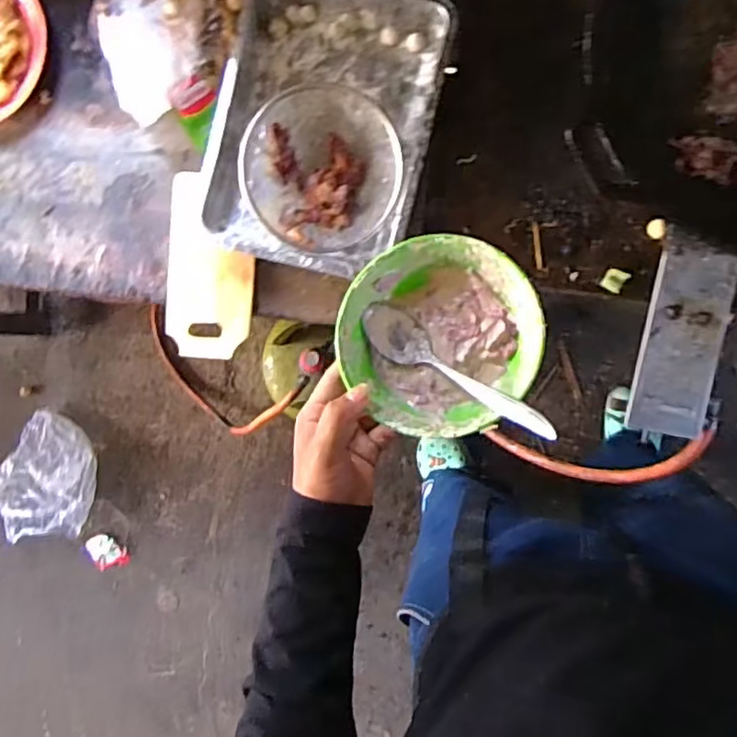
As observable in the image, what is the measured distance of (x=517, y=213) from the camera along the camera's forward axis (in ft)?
2.706

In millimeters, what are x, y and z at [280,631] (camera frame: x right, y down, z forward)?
(-65, 194, 474)

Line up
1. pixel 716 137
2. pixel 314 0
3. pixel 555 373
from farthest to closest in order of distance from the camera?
pixel 555 373, pixel 314 0, pixel 716 137

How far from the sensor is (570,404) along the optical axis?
142.0 centimetres

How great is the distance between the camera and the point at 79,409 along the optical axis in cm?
152.1

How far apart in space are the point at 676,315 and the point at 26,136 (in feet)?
2.830

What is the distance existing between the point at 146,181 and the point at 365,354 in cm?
52.0

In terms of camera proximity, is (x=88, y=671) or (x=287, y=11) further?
(x=88, y=671)

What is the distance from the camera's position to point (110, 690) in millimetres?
1525

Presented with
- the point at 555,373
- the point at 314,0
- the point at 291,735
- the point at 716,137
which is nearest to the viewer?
the point at 291,735

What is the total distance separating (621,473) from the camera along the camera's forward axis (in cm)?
88.1

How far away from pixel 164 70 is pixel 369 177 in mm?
280

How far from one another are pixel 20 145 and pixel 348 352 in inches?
26.27

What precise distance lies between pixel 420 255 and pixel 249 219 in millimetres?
397

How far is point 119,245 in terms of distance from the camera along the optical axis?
0.858 m

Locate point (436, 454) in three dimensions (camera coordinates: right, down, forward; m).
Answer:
(0.145, 0.184, 1.401)

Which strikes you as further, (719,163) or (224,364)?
(224,364)

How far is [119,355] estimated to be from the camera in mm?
1465

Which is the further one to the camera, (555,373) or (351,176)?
(555,373)

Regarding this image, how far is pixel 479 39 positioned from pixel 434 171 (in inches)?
7.20

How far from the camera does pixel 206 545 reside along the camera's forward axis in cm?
147.0

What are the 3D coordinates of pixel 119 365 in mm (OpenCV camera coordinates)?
(-577, -8, 1477)

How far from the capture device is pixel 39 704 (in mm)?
1536
